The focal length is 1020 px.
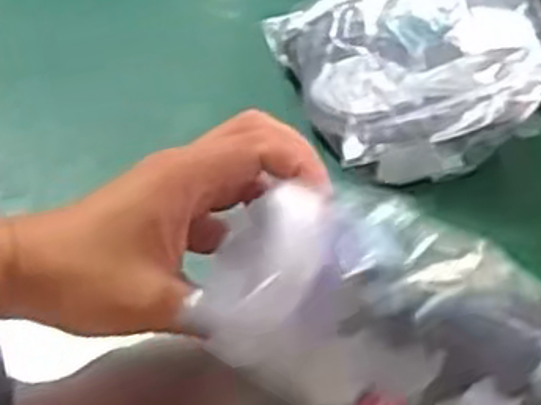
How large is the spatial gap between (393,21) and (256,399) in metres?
0.264

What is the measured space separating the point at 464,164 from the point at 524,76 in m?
0.073

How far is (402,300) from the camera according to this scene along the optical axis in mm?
399

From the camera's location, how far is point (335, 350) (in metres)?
0.414

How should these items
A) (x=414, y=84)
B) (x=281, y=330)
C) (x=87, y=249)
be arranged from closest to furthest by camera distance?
(x=281, y=330) < (x=87, y=249) < (x=414, y=84)

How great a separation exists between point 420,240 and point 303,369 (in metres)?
0.071

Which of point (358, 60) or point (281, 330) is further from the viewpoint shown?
point (358, 60)

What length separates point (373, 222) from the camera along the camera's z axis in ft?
1.367

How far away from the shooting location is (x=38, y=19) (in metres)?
0.806

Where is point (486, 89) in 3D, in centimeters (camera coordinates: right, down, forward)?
(13.2, -7.0, 61.1)

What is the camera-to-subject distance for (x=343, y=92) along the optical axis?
2.213 feet

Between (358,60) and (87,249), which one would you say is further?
(358,60)

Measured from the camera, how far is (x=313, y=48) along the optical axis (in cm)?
69.6

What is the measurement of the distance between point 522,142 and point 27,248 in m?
0.363

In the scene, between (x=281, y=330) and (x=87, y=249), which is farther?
(x=87, y=249)

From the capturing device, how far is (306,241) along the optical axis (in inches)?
16.14

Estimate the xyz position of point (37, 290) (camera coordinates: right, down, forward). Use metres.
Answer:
(-0.100, 0.038, 0.462)

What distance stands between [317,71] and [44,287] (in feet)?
0.960

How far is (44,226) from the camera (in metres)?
0.463

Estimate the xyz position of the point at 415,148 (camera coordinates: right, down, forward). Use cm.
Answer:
(9.4, -3.5, 65.0)

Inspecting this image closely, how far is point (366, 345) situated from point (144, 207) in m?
0.118

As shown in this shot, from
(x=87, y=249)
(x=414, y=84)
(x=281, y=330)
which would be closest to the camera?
(x=281, y=330)

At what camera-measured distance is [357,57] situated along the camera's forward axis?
2.204 feet
